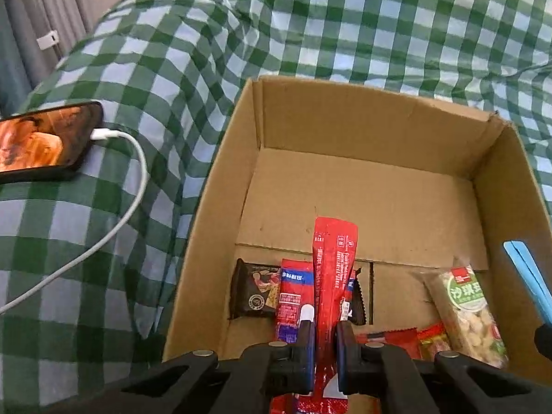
Question: If the gripper were directly over the green nut packet at (468, 311) but should be over the dark packet at (254, 290), which way should it shift to correct the error, left or right?
Answer: left

Question: Sliding the dark packet at (254, 290) straight sideways in the image until it meets the green nut packet at (468, 311), which direction would it travel: left or right?
Answer: right

Question: If x-coordinates increased from the right edge toward the left edge, would the blue stick at (533, 283) have a higher x-coordinate than the long red snack stick at (334, 269)?
Answer: no

Question: Would the blue stick at (533, 283) need a longer hook than the green nut packet at (468, 311) to pull it in to the camera?
Answer: no

Question: Moving the blue stick at (533, 283) which way, left or right, would make it more off-centre in the picture?
Answer: right

